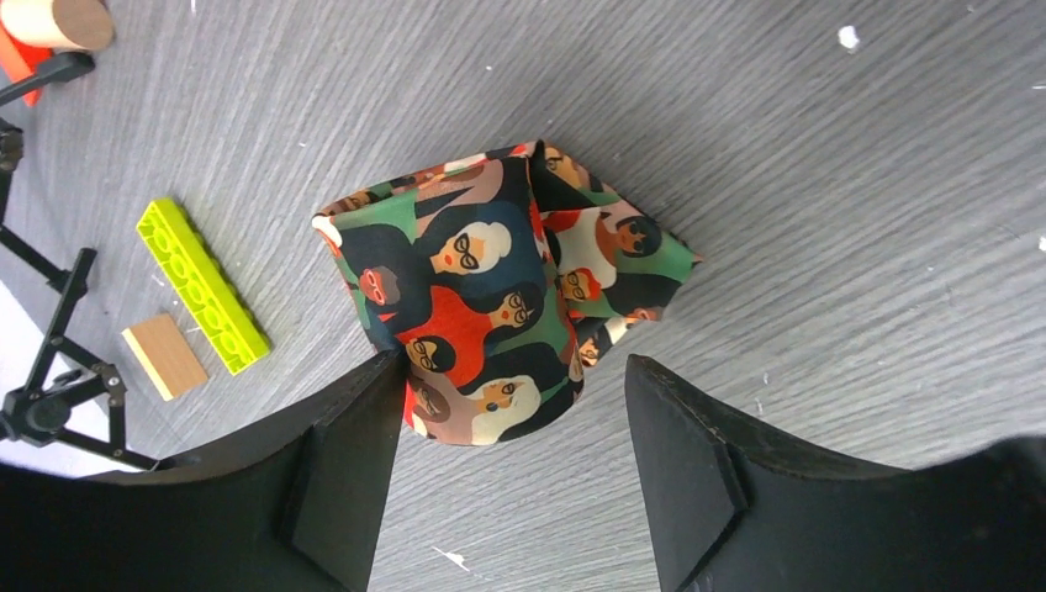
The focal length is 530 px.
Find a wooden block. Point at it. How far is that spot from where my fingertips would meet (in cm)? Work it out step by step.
Where the fingertips would meet: pixel (511, 362), depth ≈ 14.9 cm
Wooden block: pixel (154, 338), depth ≈ 32.7 cm
Forward = object depth − fingertip depth = 32.7 − 14.9 = 17.8 cm
Right of the fingertips ≈ -22.5 cm
Down from the fingertips ≈ 0.7 cm
Total distance = √(forward² + right² + down²) = √(17.8² + (-22.5)² + 0.7²) = 28.7 cm
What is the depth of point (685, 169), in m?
0.148
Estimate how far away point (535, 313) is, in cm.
13.4
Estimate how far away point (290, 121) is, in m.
0.217
